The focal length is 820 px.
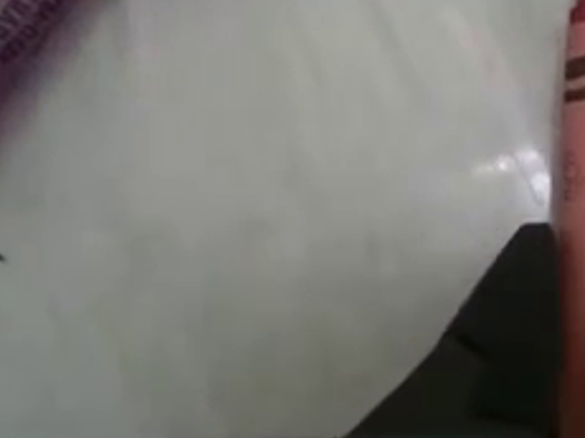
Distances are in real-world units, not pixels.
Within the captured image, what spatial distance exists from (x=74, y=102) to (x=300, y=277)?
0.112ft

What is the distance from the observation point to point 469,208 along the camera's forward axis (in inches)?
3.88

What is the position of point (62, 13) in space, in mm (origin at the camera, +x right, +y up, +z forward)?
(-26, 24, 104)

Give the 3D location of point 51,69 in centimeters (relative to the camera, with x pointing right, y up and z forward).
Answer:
(-2.8, 1.8, 10.6)

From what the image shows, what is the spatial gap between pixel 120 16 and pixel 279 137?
25 millimetres

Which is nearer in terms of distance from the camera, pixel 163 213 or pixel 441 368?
pixel 441 368

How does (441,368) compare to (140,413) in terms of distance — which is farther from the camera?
(140,413)

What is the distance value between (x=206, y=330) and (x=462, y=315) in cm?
3.3

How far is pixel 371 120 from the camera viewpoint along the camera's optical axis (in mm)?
100

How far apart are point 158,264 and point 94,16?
0.031 metres

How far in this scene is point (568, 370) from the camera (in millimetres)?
92

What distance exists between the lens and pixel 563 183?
97 mm

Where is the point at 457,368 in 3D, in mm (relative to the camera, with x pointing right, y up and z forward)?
(14, -13, 70)

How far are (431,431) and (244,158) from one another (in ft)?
0.166

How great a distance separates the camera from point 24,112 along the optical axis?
0.349ft

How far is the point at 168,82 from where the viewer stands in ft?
0.344

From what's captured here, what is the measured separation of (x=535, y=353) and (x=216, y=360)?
41 millimetres

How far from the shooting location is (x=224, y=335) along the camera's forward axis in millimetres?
101

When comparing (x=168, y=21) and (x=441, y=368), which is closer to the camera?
(x=441, y=368)

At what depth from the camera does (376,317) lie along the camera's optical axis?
99 millimetres

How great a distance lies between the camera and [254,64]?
0.337 ft
